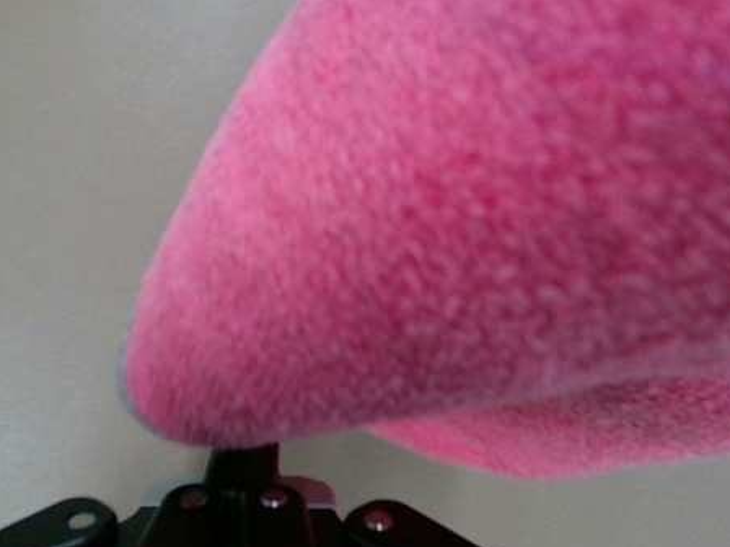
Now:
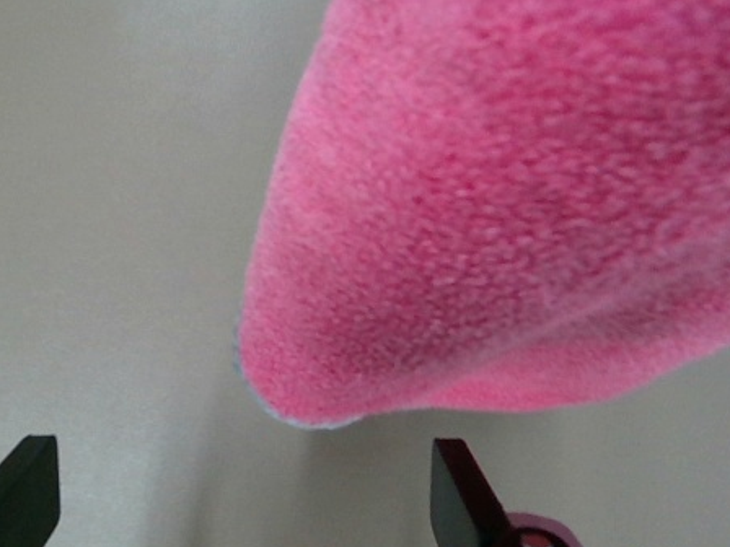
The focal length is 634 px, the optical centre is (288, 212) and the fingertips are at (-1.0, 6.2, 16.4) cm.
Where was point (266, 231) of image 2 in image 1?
[182, 230]
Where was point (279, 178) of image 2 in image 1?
[212, 164]
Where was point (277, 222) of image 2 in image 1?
[200, 220]
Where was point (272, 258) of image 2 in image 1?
[186, 265]
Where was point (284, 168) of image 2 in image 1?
[221, 152]
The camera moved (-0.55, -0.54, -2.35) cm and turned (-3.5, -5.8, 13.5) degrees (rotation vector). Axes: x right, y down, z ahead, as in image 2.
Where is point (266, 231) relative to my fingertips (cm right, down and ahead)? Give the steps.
Match in image 1: (182, 230)
Lens distortion: small
Corrected for the turn = (182, 230) rotated by (3.5, 5.8, -13.5) degrees = (249, 208)
Parallax in y = 208 − 231 = -23 px
Pixels from centre = 208 − 212 = -4 px
Depth = (focal length × move down − pixels from centre × move ahead) / parallax = (634 × (-0.54) − (-4) × (-2.35)) / (-23) = (-342.36 − 9.4) / (-23) = -351.76 / (-23) = 15.3 cm
Right of the camera = (x − centre x) × depth / focal length = (266 − 288) × 15.3 / 634 = -0.5 cm
Down from the camera = (y − centre y) × depth / focal length = (231 − 212) × 15.3 / 634 = 0.5 cm
From the fingertips = (right, down, depth) − fingertips = (-0.5, 0.5, 15.3) − (-1.0, 6.2, 16.4) = (0.5, -5.7, -1.1) cm
Between the fingers? no
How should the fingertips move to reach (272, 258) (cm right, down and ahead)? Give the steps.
Match in image 1: (186, 265)
Lens distortion: small
Corrected for the turn = (186, 265) rotated by (3.5, 5.8, -13.5) degrees = (261, 241)
Parallax in y = 241 − 258 = -17 px
Pixels from centre = 241 − 212 = 29 px
Depth = (focal length × move down − pixels from centre × move ahead) / parallax = (634 × (-0.54) − 29 × (-2.35)) / (-17) = (-342.36 − (-68.15)) / (-17) = -274.21 / (-17) = 16.1 cm
Right of the camera = (x − centre x) × depth / focal length = (272 − 288) × 16.1 / 634 = -0.4 cm
Down from the camera = (y − centre y) × depth / focal length = (258 − 212) × 16.1 / 634 = 1.2 cm
From the fingertips = (right, down, depth) − fingertips = (-0.4, 1.2, 16.1) − (-1.0, 6.2, 16.4) = (0.6, -5.0, -0.3) cm
Between the fingers? no
